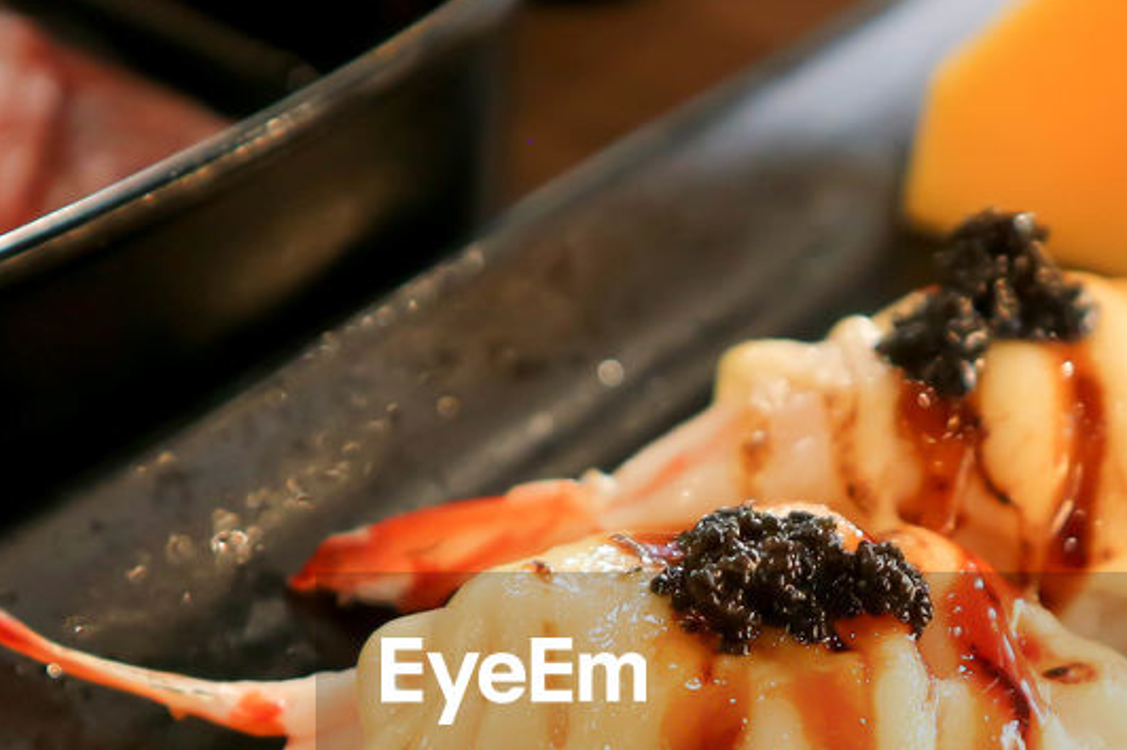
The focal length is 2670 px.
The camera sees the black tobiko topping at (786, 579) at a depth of 19.3 centimetres.
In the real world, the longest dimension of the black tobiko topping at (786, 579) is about 2.0 centimetres.
